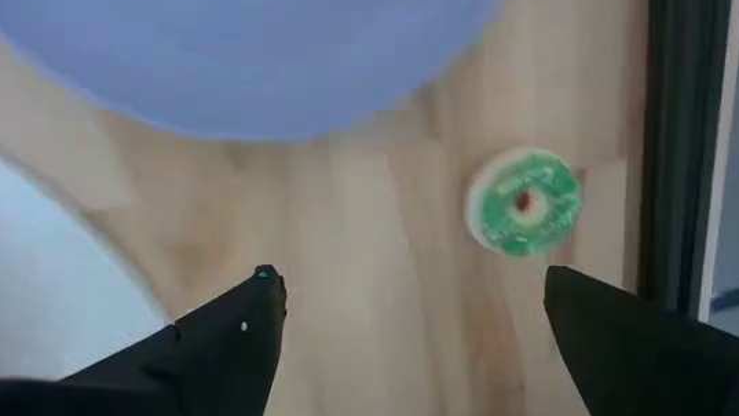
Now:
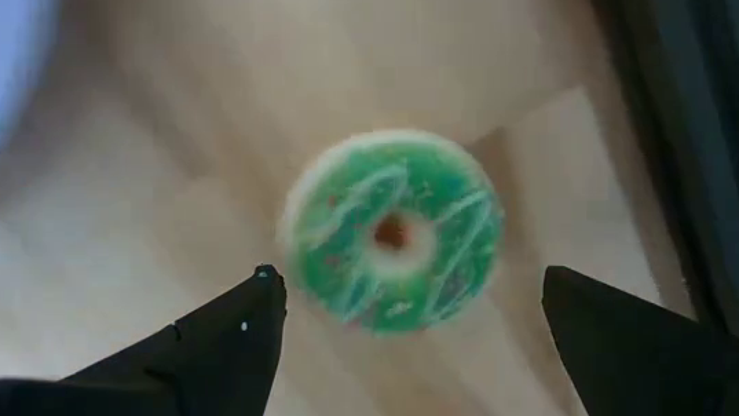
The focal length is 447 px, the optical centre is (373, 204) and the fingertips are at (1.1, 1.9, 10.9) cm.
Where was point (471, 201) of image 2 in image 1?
[572, 196]
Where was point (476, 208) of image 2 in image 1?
[574, 200]
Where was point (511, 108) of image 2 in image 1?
[592, 160]
